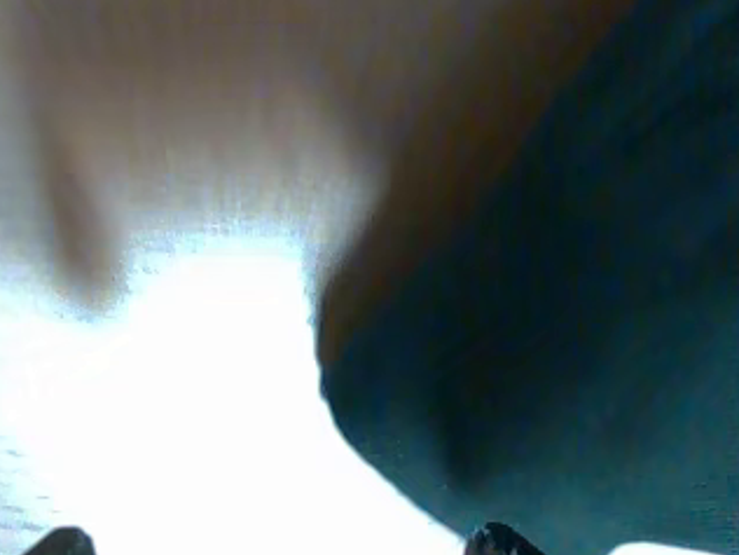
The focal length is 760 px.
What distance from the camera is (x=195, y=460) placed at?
0.454 ft

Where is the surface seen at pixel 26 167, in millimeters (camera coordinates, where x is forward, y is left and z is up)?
(116, 55, 18)

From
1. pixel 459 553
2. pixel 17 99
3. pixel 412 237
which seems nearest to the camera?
pixel 17 99

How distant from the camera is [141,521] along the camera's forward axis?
5.50 inches

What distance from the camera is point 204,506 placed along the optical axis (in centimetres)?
14.2

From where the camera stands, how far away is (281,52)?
0.12m

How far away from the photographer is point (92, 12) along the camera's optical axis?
11.2 centimetres

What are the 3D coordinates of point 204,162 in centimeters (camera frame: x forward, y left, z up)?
(12.2, 2.7, 1.9)

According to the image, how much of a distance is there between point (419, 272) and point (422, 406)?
2.4cm

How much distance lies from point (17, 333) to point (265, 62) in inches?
2.43

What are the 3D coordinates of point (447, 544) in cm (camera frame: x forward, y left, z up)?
(15.5, -1.5, -5.4)

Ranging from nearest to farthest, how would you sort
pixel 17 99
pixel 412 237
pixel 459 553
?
pixel 17 99, pixel 412 237, pixel 459 553

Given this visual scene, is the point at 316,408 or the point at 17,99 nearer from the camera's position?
the point at 17,99

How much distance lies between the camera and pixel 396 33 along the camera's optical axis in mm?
122

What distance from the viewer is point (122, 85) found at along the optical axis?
11.6 cm

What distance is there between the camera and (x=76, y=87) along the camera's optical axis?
0.11m

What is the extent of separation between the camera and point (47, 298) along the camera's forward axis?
123mm

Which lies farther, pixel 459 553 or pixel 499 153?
pixel 459 553

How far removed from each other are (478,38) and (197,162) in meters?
0.05

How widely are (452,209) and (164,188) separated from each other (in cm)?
4.9

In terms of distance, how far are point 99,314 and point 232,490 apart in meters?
0.04
